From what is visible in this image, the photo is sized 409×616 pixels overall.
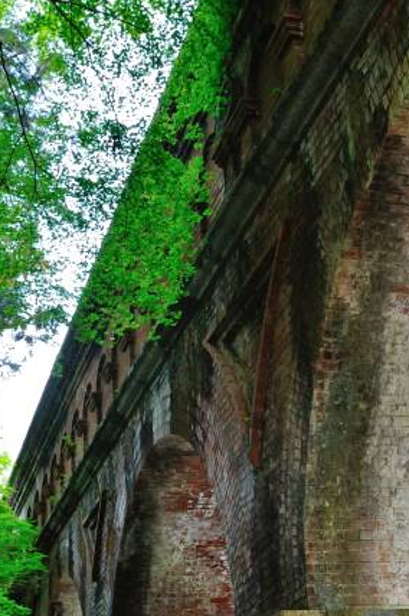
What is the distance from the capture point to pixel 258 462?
754 cm

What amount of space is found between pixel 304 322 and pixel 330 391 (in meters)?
0.49

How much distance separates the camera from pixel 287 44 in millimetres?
7420

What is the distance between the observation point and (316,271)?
6845 millimetres

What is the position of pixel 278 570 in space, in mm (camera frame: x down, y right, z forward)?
(1722, 487, 7070)

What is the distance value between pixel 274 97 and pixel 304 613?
11.6ft

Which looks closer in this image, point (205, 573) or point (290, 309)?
point (290, 309)

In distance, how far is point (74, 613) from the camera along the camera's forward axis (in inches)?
639

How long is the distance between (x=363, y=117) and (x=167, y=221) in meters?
2.04

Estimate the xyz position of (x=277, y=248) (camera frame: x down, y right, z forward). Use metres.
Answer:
(-0.40, 0.50, 7.44)

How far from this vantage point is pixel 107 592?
40.1ft

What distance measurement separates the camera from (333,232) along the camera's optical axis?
6617mm

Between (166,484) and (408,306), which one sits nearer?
(408,306)

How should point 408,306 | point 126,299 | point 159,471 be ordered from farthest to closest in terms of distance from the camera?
point 159,471 > point 126,299 > point 408,306

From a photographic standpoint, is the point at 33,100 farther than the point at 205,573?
No

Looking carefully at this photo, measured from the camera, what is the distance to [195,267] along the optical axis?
8908mm

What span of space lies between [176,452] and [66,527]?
18.3 feet

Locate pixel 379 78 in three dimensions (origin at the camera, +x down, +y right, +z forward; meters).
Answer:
(-1.28, 0.98, 6.11)

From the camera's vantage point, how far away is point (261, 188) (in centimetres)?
781

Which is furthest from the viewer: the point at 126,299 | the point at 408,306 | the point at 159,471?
the point at 159,471

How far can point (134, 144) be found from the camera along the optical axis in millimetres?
7553

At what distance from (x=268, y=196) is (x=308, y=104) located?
3.04 feet

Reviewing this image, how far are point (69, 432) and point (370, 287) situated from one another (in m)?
10.2
